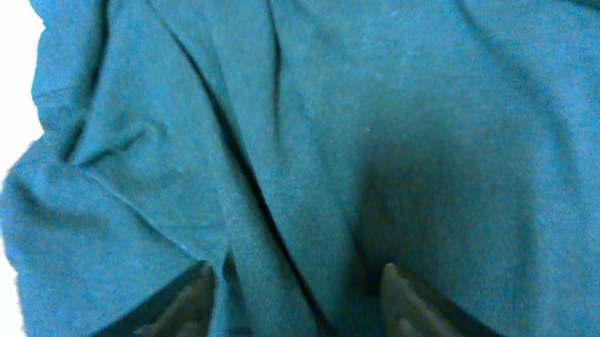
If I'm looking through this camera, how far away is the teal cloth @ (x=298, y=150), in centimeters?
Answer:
It's roughly 9.3 cm from the lens.
